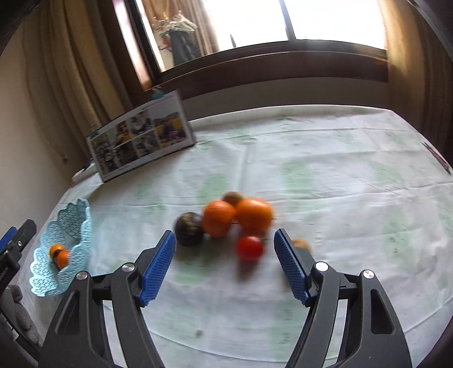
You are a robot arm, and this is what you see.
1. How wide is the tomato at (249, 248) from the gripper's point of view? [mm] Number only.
26
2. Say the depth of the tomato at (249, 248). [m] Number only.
0.152
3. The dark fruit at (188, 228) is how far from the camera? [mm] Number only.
187
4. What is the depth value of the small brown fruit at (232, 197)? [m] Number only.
0.206
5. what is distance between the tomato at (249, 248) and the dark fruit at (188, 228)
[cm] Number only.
7.2
